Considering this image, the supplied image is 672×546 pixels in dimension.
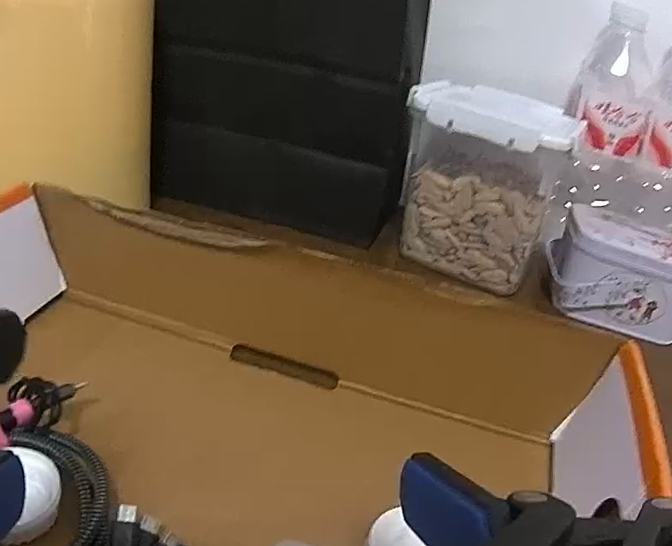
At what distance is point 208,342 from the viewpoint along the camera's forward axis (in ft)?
1.094

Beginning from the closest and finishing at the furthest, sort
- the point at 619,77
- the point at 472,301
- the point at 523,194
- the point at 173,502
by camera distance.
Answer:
the point at 173,502, the point at 472,301, the point at 523,194, the point at 619,77

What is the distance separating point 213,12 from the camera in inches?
17.78

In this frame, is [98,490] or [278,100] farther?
[278,100]

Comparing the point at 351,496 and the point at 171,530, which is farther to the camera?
the point at 351,496

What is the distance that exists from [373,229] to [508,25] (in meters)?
0.215

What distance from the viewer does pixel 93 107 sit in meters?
0.377

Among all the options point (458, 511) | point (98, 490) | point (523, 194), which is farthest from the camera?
point (523, 194)

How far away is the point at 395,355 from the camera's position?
0.311 metres

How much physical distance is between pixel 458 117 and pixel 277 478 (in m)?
0.261

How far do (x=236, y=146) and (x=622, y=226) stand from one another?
1.002ft

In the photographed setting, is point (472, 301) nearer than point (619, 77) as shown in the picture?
Yes

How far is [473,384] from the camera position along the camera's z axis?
30.4 centimetres

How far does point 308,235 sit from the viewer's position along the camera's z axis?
492mm

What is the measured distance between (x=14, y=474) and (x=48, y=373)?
0.193 meters

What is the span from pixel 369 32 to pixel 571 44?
0.626ft

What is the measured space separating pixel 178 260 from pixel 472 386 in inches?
6.40

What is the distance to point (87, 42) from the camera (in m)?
0.355

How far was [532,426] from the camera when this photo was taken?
0.305m

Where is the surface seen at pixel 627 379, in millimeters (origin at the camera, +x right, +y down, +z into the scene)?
(129, 44, 253)

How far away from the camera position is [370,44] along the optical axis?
1.391 ft

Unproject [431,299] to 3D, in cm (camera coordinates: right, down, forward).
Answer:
(4.5, 1.2, 29.3)

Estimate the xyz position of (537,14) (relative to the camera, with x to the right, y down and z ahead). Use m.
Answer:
(0.177, -0.216, 0.484)
